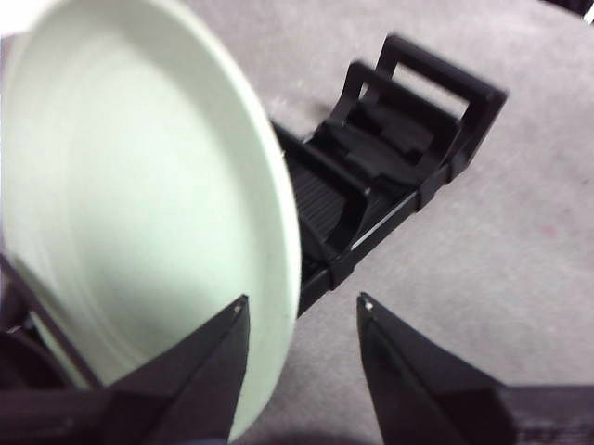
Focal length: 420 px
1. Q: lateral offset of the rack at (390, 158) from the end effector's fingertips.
Right 74 millimeters
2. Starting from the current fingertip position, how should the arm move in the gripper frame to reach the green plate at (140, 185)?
Left 78 millimeters, then up 18 millimeters, then forward 80 millimeters
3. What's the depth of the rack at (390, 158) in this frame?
About 361 millimeters
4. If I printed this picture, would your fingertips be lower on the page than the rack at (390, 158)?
Yes
